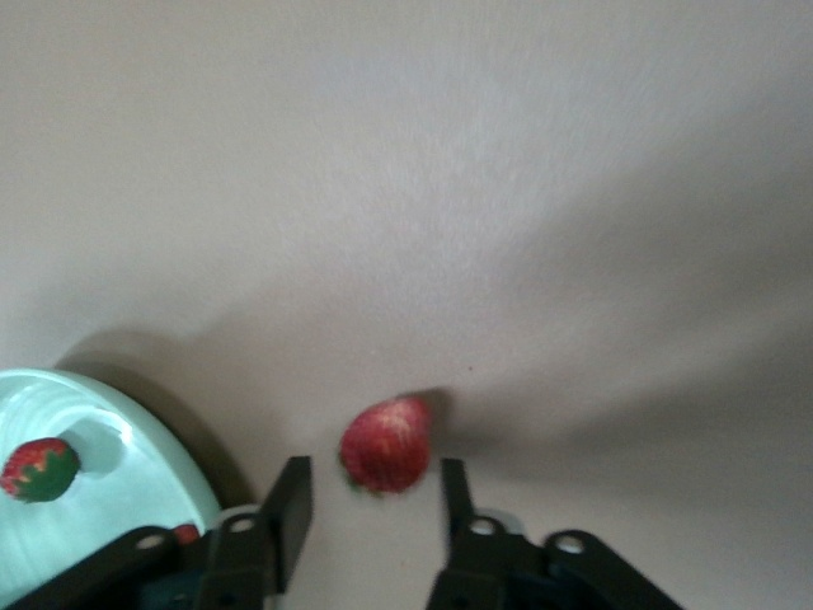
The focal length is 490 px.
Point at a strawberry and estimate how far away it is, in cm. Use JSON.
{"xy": [386, 445], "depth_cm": 13.2}
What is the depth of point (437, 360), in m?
0.178
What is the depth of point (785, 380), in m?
0.139
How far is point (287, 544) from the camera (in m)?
0.127
